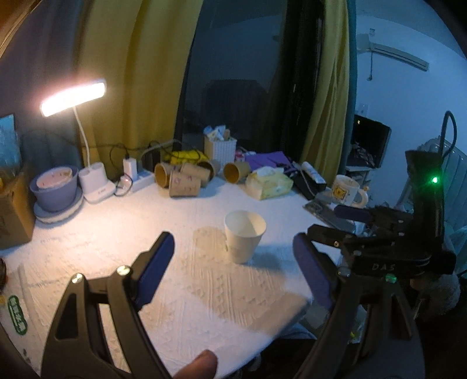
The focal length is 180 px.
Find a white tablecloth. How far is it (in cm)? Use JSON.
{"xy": [102, 242], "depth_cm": 28.4}
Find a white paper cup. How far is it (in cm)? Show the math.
Pixel: (243, 238)
Endpoints: (225, 237), (261, 237)
Size in the image = 261 - 225 = 36 px
Actual size ≈ 5.8 cm
Distance = focal length · actual size / size in the image = 180 · 5.8 / 36 = 29.0 cm
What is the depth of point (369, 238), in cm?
12.2
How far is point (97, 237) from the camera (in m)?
0.289
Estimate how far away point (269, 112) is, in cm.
111.1
